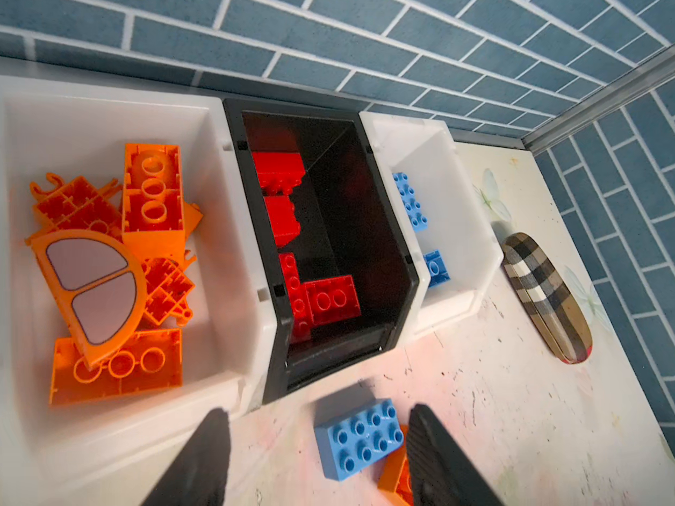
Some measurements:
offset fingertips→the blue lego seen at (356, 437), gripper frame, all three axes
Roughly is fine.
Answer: right 1 in, down 7 in, forward 4 in
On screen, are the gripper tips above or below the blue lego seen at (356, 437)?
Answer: above
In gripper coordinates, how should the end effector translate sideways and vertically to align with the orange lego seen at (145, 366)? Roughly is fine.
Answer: left 4 in, down 3 in
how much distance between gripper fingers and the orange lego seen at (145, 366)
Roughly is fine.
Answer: ~6 in
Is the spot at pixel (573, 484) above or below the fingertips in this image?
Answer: below
